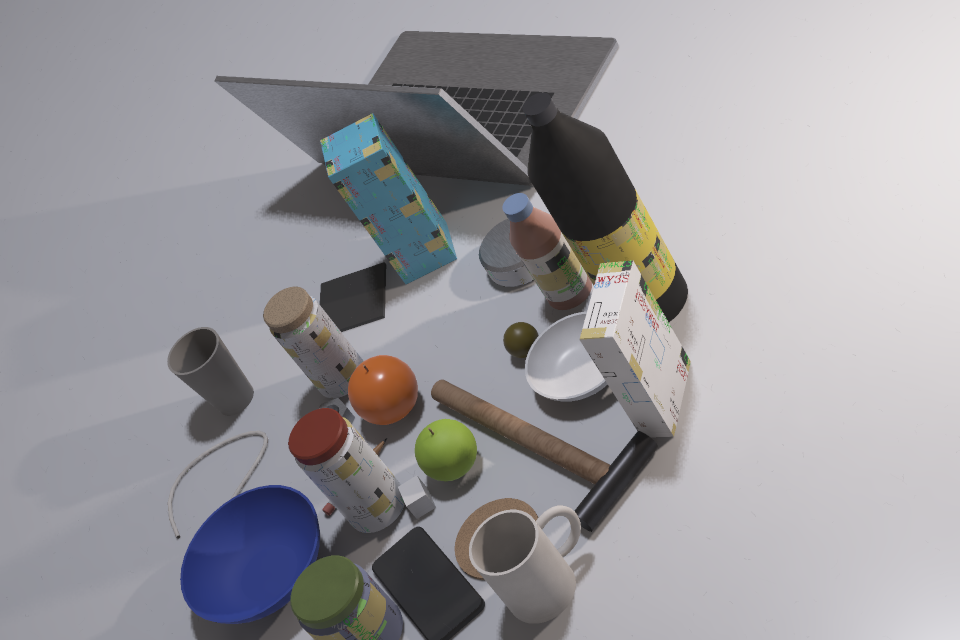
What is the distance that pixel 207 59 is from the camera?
259.5 centimetres

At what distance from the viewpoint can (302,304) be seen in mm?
1929

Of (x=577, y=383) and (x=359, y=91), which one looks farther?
(x=359, y=91)

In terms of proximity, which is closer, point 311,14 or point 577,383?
point 577,383

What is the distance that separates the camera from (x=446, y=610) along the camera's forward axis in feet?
5.74

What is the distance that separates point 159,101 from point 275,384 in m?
0.68

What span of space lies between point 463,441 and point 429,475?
0.175 ft

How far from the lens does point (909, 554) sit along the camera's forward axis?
1.57 meters

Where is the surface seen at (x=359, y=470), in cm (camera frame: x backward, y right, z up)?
(-179.9, -12.4, -15.5)

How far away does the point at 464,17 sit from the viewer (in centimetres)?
238.1

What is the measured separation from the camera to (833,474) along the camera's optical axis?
1.66 meters

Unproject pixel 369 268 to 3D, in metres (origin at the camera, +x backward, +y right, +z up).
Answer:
(-2.132, -0.135, 0.063)

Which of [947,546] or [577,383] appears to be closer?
[947,546]

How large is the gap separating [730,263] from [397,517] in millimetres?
450

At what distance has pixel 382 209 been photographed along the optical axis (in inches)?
79.01

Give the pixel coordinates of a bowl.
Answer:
(563, 363)

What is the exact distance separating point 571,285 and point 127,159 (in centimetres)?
87.2

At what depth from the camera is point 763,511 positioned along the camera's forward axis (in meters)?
1.67
